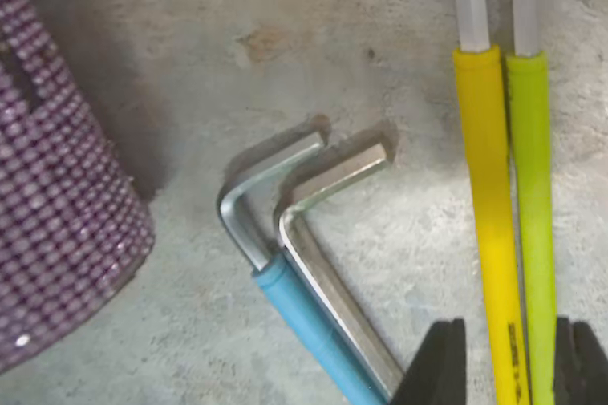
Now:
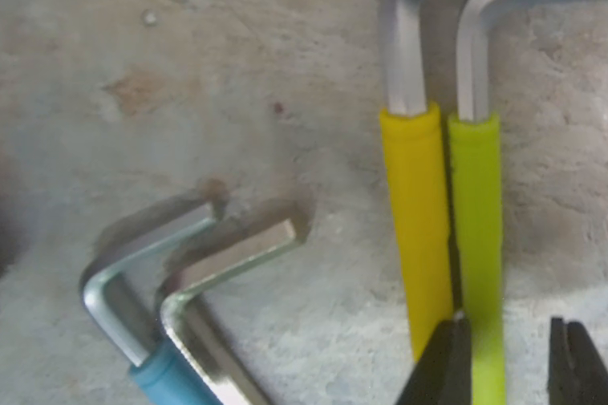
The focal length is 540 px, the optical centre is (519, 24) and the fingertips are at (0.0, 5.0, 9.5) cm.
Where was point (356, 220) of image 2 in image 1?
[431, 148]
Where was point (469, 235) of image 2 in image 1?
[524, 157]
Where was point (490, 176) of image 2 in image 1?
[540, 106]
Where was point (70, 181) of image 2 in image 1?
[209, 118]
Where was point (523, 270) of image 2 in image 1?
[568, 190]
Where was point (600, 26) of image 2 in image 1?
out of view
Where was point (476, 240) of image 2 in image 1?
[529, 162]
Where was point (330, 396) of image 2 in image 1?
[409, 304]
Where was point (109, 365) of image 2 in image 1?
[232, 276]
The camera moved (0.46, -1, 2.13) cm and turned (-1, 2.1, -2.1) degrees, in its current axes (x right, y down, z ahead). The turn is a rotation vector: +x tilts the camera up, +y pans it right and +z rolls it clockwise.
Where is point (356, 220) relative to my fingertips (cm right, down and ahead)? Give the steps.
Match in image 1: (431, 148)
Lens distortion: small
Without the rotation = (431, 148) rotated by (1, -2.1, 2.1) degrees = (407, 135)
Disparity in y = 135 − 220 = -85 px
Pixels from centre = 135 − 24 = 111 px
Depth = (focal length × move down − pixels from centre × move ahead) ÷ disparity = (540 × (-1) − 111 × 2.13) ÷ (-85) = (-540 − 236.43) ÷ (-85) = -776.43 ÷ (-85) = 9.1 cm
Right of the camera ≈ -2.7 cm
Down from the camera ≈ 3.1 cm
Offset = (right, down, depth) − fingertips = (-2.7, 3.1, 9.1) − (0.0, 5.0, 9.5) = (-2.7, -1.9, -0.4) cm
Between the fingers? no
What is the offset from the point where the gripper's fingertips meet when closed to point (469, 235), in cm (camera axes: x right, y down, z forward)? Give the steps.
Match in image 1: (524, 157)
Lens distortion: small
Without the rotation = (524, 157) rotated by (1, -2.1, 2.1) degrees = (500, 147)
Disparity in y = 147 − 235 = -88 px
Pixels from centre = 147 − 24 = 123 px
Depth = (focal length × move down − pixels from centre × move ahead) ÷ disparity = (540 × (-1) − 123 × 2.13) ÷ (-88) = (-540 − 261.99) ÷ (-88) = -801.99 ÷ (-88) = 9.1 cm
Right of the camera ≈ -0.8 cm
Down from the camera ≈ 3.3 cm
Offset = (right, down, depth) − fingertips = (-0.8, 3.3, 9.1) − (0.0, 5.0, 9.5) = (-0.8, -1.7, -0.4) cm
Between the fingers? maybe
